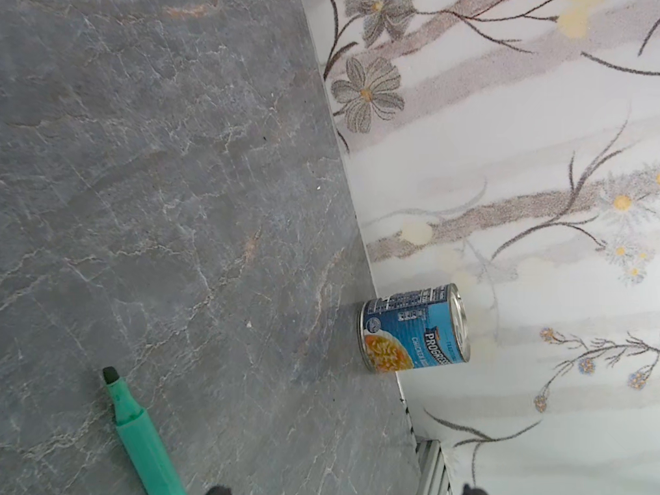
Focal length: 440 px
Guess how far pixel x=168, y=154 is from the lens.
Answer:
11.4 inches
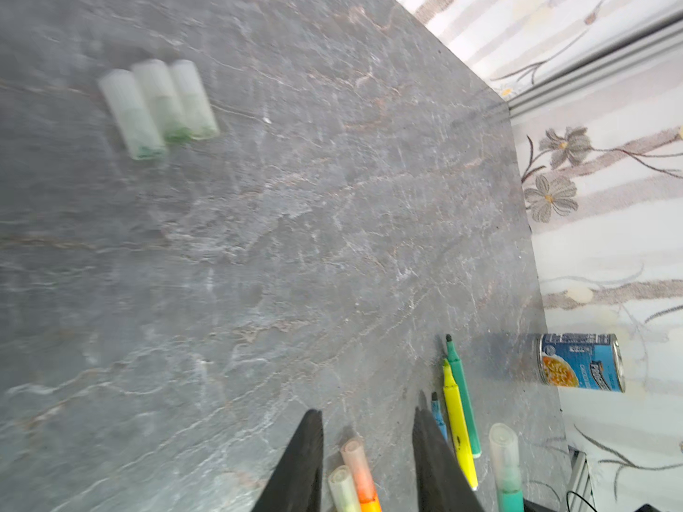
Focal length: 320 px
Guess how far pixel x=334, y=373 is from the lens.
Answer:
9.1 inches
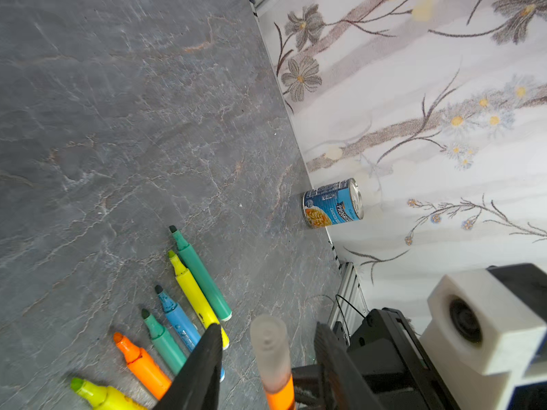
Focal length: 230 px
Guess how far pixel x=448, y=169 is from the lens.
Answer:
20.7 inches
